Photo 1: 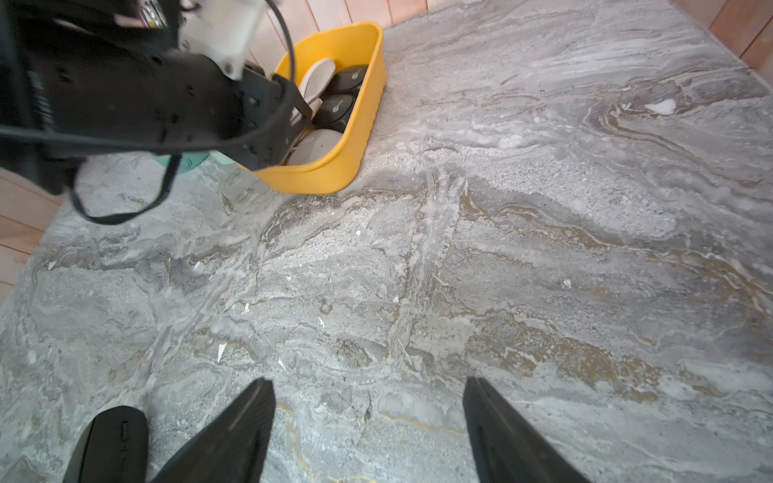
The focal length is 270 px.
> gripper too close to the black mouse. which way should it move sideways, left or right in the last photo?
Right
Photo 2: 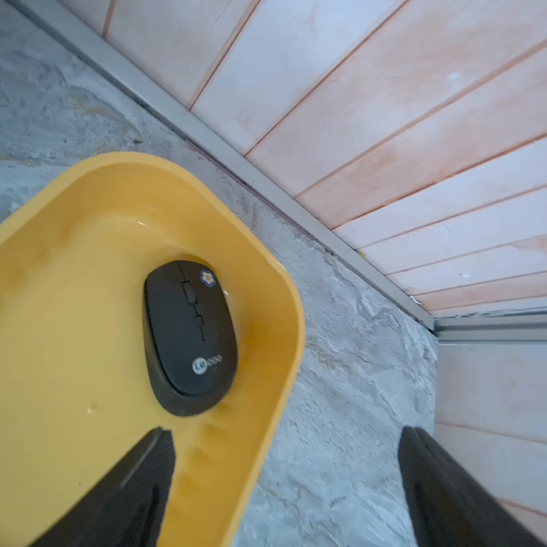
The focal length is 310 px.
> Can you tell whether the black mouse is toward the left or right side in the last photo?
Left
